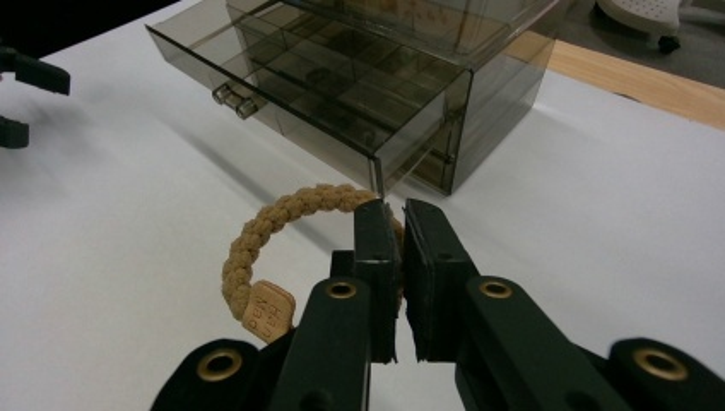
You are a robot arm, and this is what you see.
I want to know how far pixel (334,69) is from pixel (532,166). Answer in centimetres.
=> Looks like 16.9 cm.
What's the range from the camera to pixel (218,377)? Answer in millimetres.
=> Roughly 53 mm.
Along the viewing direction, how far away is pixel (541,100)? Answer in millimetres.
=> About 339 mm.
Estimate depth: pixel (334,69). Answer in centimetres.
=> Its depth is about 26.5 cm.
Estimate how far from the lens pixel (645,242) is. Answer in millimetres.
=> Close to 243 mm.
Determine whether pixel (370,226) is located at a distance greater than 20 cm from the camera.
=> No.
